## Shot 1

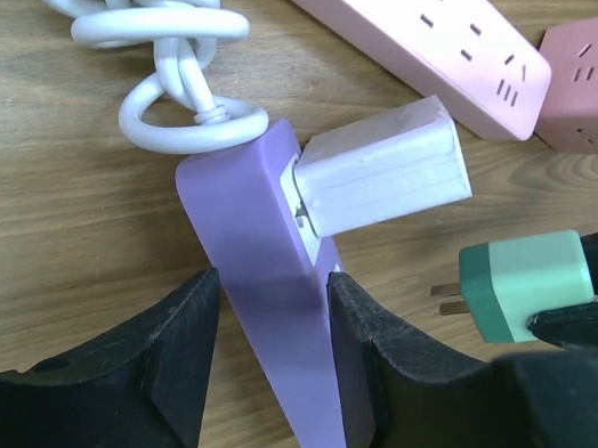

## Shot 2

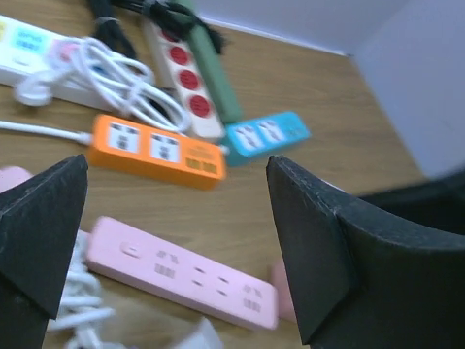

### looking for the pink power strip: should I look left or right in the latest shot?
Left.

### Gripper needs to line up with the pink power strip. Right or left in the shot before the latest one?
Right.

